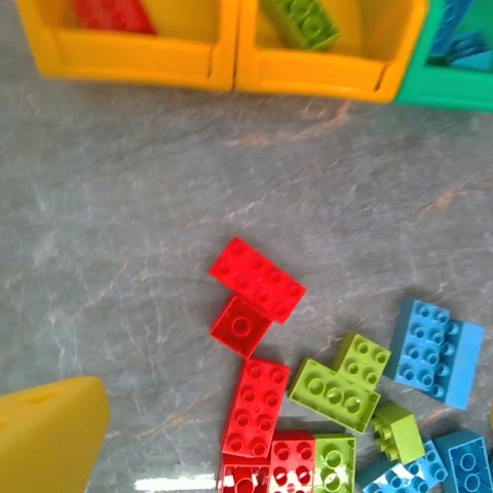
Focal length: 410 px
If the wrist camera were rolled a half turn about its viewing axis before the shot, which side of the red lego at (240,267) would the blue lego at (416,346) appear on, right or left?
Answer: left
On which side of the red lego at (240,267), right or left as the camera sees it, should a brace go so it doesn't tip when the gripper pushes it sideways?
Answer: left
